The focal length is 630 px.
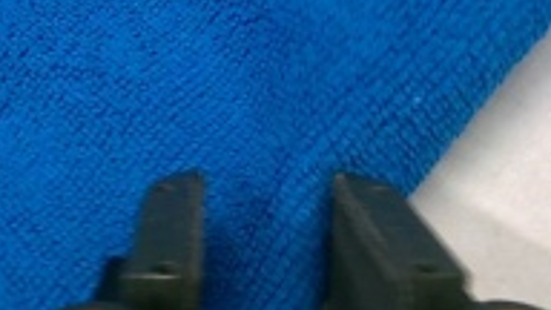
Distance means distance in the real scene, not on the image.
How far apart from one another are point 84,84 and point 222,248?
5.3cm

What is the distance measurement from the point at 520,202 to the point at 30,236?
0.288 feet

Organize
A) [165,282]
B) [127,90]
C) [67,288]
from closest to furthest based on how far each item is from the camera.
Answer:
1. [165,282]
2. [67,288]
3. [127,90]

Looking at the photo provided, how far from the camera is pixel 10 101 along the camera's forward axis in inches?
5.03

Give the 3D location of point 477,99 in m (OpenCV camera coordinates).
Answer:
(0.032, -0.009, 0.103)

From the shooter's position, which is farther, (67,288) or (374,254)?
(67,288)

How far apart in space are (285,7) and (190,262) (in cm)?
6.4

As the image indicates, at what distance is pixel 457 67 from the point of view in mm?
99

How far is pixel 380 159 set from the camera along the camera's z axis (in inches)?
3.80

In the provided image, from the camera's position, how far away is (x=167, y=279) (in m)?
0.070

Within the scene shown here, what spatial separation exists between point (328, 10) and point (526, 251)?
2.15 inches

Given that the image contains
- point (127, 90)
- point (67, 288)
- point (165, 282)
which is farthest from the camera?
point (127, 90)

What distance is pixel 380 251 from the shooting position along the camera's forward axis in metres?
0.075

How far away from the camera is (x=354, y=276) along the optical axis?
8.2 cm

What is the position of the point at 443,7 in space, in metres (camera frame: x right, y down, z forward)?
(0.026, -0.023, 0.103)

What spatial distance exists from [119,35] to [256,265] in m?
0.066

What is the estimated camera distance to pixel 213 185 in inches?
4.03

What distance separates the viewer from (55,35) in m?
0.137

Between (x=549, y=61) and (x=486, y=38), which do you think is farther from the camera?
(x=549, y=61)

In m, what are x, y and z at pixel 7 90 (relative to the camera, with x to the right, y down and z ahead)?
(-0.058, -0.014, 0.130)

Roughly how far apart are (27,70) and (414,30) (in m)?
0.081

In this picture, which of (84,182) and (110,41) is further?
(110,41)

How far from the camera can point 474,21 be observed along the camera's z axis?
101 mm
